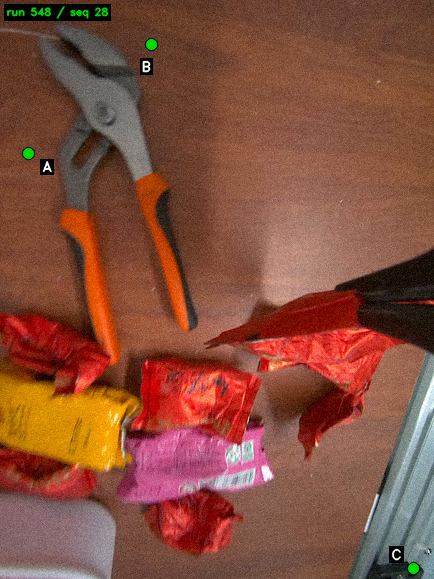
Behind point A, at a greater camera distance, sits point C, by 16.1 centimetres.
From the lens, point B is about 15.4 centimetres away.
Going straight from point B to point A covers 9.7 centimetres.
